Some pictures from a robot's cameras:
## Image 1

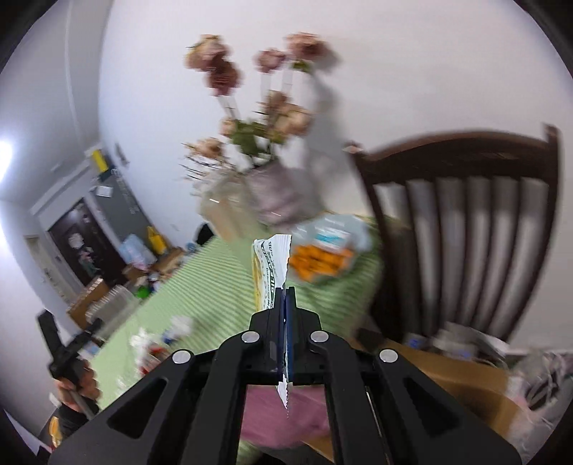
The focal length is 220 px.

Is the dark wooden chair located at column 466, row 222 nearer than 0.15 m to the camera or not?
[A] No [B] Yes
A

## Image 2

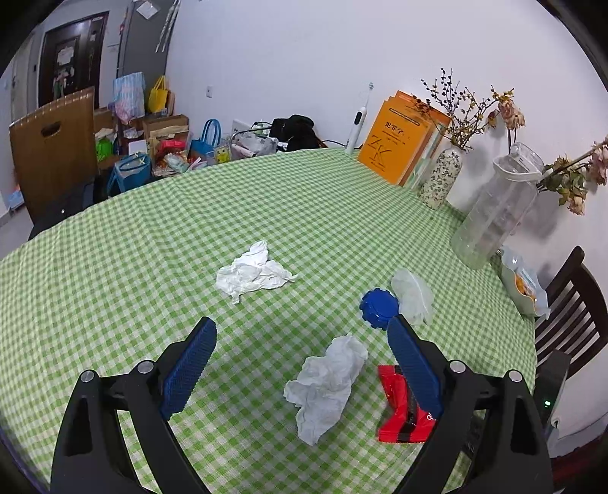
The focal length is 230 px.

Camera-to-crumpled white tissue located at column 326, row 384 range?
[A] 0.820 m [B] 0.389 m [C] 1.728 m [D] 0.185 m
D

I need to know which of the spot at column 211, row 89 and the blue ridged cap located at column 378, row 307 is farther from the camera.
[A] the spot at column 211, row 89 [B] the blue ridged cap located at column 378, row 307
A

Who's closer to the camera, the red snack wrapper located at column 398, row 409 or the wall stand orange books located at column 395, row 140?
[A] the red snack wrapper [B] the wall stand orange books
A

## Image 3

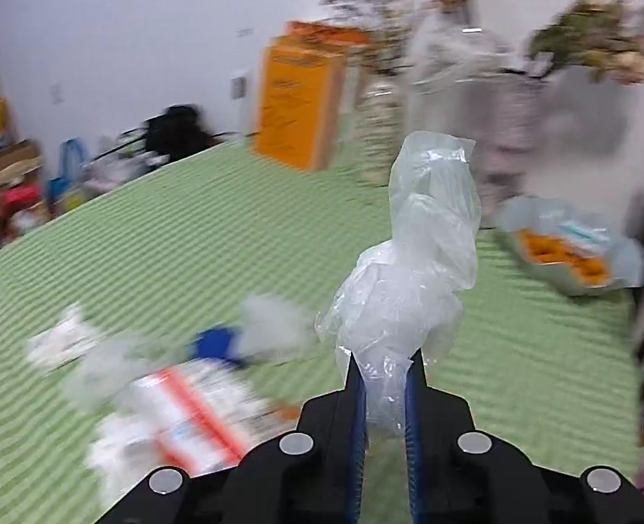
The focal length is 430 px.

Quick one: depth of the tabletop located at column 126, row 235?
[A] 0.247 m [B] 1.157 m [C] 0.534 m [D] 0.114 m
C

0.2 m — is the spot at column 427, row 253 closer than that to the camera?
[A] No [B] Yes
B

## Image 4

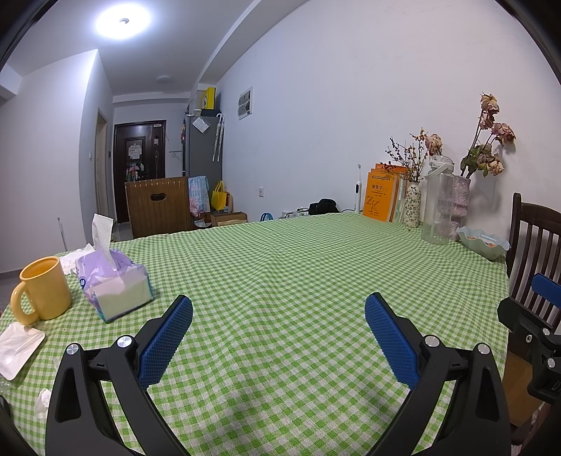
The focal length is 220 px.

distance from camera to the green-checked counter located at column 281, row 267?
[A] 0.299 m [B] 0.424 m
B

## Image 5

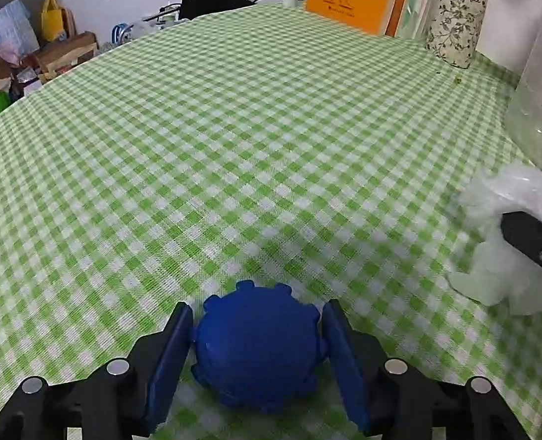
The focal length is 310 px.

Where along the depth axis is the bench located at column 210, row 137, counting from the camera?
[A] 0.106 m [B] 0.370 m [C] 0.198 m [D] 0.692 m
C

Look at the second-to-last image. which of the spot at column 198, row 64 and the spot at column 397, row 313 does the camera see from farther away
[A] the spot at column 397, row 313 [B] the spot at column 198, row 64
B

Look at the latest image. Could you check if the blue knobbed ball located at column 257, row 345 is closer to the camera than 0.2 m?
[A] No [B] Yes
B

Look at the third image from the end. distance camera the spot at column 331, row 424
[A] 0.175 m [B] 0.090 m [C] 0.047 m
B

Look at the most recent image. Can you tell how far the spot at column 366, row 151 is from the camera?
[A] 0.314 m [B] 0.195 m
B

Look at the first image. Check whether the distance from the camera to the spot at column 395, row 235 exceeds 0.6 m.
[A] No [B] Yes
A

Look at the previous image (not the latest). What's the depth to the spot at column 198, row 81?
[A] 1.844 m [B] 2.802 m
B

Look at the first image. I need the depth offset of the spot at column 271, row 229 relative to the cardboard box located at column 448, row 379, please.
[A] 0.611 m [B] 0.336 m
B

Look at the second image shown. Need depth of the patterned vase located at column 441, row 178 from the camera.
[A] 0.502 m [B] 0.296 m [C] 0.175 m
A

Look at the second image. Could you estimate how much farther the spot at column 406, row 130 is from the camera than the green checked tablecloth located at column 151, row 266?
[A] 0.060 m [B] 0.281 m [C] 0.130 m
B

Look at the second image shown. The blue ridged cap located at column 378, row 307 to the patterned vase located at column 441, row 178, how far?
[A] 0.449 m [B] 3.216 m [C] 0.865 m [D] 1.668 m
A

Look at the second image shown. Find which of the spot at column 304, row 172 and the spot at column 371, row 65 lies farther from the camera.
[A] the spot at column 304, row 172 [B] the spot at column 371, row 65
B

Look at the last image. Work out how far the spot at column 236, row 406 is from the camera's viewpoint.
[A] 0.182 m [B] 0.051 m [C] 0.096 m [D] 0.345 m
C

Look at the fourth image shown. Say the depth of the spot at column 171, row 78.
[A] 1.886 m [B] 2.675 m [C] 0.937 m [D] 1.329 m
B

